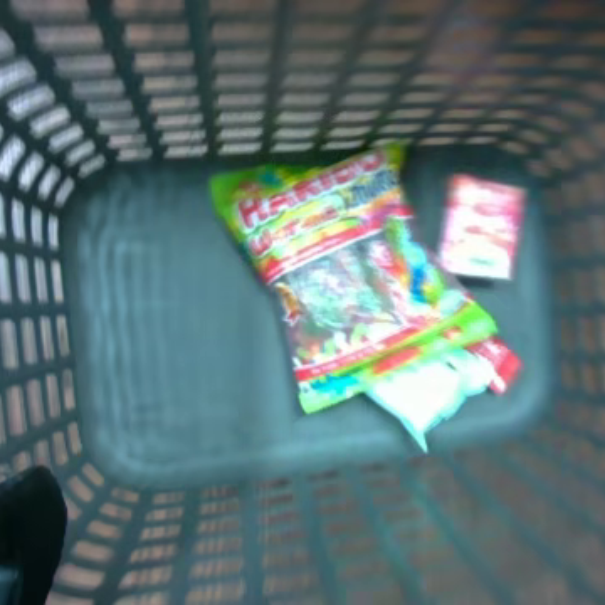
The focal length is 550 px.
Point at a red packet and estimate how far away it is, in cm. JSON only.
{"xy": [486, 204], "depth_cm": 41.2}
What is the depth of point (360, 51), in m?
0.265
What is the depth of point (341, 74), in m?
0.288
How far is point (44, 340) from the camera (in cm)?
32.4
